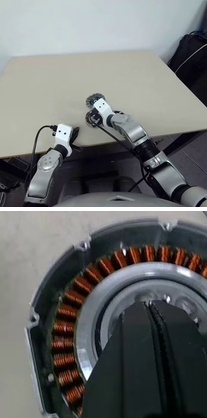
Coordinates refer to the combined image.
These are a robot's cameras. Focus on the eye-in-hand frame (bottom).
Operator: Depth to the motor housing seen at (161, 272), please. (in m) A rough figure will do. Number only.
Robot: 0.13
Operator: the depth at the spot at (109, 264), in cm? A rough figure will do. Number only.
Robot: 13
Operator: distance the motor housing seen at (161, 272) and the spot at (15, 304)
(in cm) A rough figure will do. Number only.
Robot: 6
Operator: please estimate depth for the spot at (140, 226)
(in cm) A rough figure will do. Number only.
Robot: 13
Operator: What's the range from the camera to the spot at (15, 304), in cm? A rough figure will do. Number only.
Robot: 15
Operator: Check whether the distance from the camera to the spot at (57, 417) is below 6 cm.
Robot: no
